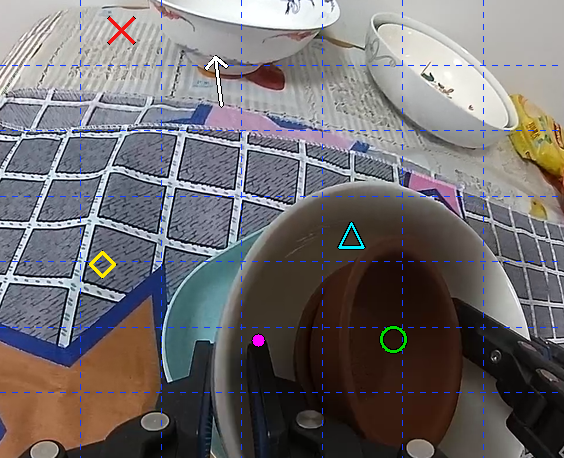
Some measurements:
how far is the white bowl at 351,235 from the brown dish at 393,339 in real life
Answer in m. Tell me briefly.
0.041 m or so.
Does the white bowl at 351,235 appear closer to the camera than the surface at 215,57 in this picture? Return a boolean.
True
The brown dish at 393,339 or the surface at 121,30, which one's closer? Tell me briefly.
Should be the brown dish at 393,339.
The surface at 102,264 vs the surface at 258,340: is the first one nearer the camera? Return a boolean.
False
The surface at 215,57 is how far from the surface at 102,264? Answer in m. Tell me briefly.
Somewhere around 0.189 m.
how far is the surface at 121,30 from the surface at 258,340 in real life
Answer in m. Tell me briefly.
Somewhere around 0.357 m.
